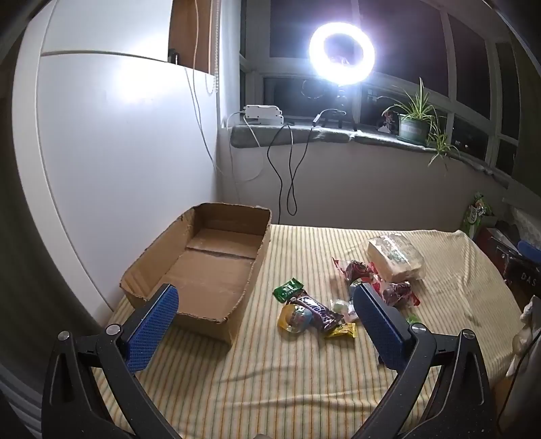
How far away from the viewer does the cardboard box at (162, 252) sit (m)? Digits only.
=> 0.322
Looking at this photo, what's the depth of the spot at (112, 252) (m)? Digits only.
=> 0.263
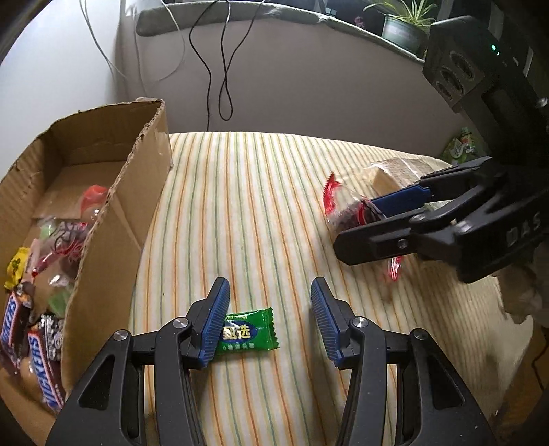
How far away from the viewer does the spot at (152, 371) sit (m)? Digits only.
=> 0.084
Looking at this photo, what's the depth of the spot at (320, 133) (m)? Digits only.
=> 0.563
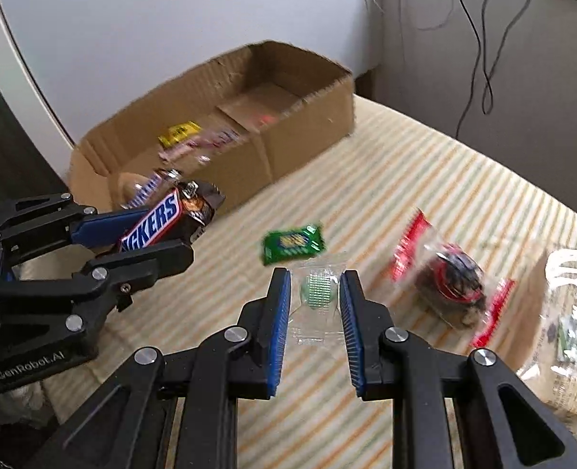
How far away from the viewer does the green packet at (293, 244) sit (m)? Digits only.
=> 0.208
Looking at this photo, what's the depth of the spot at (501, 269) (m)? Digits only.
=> 0.166
